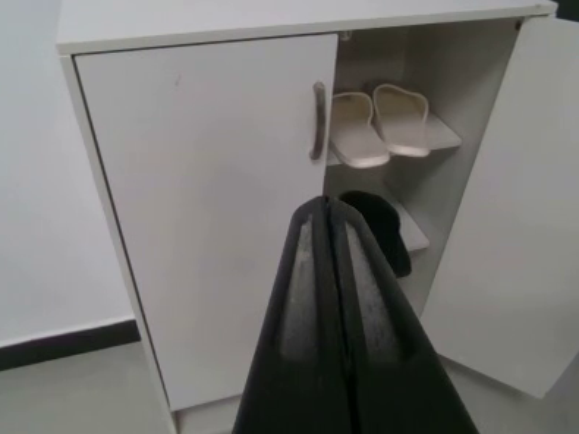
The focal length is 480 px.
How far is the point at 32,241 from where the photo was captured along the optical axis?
0.771 m

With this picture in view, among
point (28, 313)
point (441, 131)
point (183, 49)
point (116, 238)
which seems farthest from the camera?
point (28, 313)

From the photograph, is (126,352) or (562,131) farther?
(126,352)

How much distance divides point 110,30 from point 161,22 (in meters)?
0.041

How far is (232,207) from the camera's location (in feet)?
1.675

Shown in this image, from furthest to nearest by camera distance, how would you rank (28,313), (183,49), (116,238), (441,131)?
1. (28,313)
2. (441,131)
3. (116,238)
4. (183,49)

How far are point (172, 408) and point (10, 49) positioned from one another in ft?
1.778

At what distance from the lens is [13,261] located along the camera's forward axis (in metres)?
0.786

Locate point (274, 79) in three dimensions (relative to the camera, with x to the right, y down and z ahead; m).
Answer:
(-0.013, -0.122, 0.435)

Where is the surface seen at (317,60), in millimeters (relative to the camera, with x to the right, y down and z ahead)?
(25, -140, 438)

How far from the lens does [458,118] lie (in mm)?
657

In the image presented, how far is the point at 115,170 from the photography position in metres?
0.436

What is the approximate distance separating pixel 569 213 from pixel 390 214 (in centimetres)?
26.7

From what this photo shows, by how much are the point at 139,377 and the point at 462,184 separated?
0.689 meters

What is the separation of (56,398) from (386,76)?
82.5cm

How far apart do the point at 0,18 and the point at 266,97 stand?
0.366 meters

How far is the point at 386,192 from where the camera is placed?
34.67 inches

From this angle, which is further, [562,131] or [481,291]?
[481,291]

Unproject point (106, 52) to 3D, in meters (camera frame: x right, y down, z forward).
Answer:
(-0.141, -0.127, 0.374)

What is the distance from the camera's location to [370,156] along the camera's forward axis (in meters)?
0.585

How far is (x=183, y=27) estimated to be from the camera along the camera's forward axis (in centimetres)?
38.7

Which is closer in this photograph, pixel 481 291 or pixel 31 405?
pixel 481 291

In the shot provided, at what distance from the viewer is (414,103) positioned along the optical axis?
667mm
